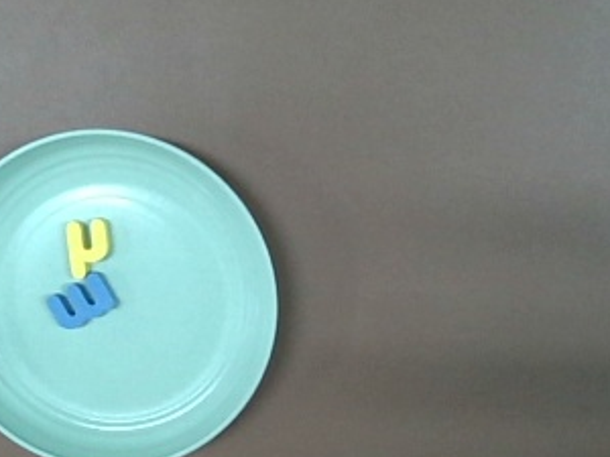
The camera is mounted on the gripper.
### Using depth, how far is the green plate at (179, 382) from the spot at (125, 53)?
~7.7 inches

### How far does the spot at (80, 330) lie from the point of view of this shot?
~18.1 inches

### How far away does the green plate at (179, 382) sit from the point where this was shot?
~18.2 inches

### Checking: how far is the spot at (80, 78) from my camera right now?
~17.7 inches

